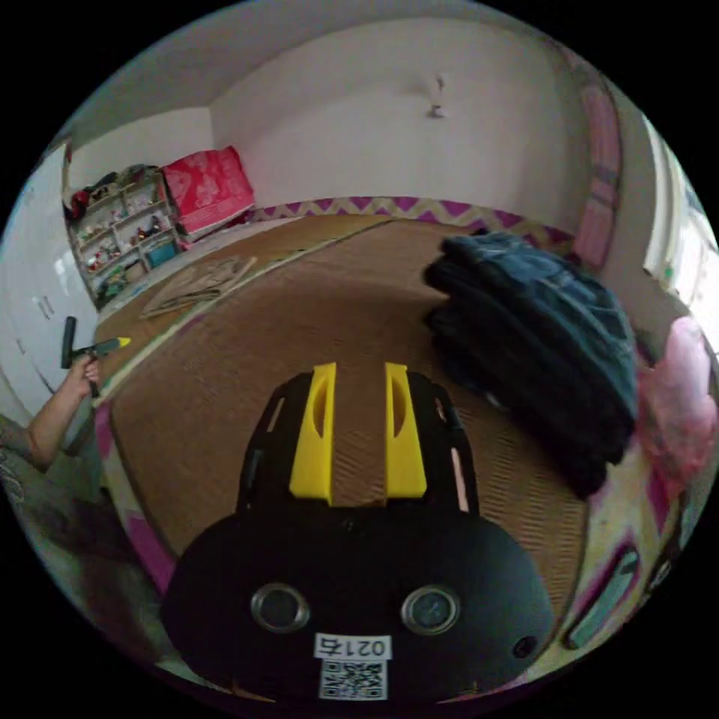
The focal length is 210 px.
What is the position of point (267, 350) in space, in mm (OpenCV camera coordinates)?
(-185, -31, 397)

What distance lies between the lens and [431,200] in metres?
1.278

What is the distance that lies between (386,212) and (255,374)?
175.7cm

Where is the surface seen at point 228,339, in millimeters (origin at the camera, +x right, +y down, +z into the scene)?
(-305, -61, 433)

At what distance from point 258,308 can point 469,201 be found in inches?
63.91

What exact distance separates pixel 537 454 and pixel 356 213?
6.652 feet

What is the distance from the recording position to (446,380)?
321 millimetres

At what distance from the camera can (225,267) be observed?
0.657m

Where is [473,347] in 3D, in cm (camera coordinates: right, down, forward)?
(15.2, -2.5, 26.4)

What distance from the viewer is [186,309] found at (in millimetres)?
550

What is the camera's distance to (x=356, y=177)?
139.7 centimetres

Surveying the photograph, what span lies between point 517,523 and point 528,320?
240mm

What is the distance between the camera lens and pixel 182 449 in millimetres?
247

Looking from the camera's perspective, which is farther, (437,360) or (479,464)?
(437,360)

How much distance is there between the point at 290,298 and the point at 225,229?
2.426 m

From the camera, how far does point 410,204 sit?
136.1cm

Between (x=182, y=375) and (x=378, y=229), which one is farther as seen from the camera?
(x=378, y=229)

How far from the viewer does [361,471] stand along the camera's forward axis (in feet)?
0.762

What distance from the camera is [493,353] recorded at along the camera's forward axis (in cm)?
24.8

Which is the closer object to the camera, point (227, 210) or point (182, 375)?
point (182, 375)

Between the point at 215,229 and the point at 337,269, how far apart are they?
235.4 cm

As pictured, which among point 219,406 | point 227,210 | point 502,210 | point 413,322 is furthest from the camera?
point 227,210

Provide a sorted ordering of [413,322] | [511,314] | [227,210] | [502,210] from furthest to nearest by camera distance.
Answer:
[227,210] > [502,210] > [413,322] > [511,314]
